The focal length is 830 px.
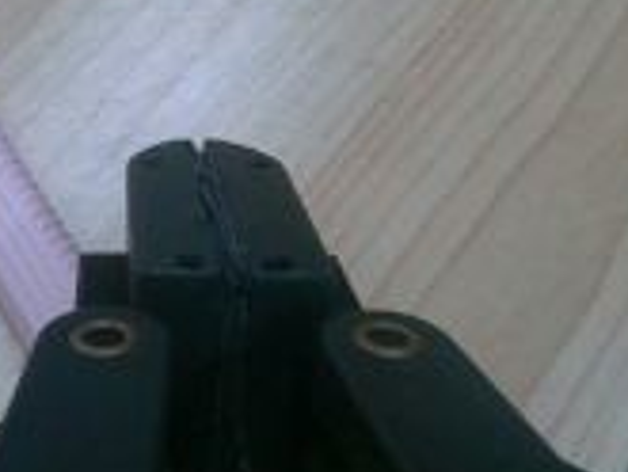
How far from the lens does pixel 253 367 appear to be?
82 millimetres

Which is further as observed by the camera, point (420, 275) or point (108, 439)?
point (420, 275)

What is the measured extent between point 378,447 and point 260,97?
73mm

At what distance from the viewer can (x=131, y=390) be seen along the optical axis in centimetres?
6.6

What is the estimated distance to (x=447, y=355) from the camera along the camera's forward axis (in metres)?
0.076

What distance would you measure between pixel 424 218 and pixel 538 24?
0.042m

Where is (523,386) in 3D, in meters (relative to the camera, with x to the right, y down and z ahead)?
(0.028, 0.021, 0.122)

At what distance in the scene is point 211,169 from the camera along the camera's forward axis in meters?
0.100

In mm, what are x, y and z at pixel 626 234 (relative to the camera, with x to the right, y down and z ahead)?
(45, 0, 134)

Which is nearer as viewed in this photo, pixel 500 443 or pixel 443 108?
pixel 500 443

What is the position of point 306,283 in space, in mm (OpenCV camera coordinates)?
(-1, 5, 82)

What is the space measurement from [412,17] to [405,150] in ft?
0.079

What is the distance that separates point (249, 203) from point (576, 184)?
6.3cm

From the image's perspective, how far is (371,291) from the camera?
4.75 inches

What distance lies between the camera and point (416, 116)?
13.2cm

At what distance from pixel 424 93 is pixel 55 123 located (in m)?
0.057

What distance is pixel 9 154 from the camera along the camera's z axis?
0.113m

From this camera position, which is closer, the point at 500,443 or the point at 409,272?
the point at 500,443

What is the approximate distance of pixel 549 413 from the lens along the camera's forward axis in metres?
0.122

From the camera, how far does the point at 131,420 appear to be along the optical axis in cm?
6.3
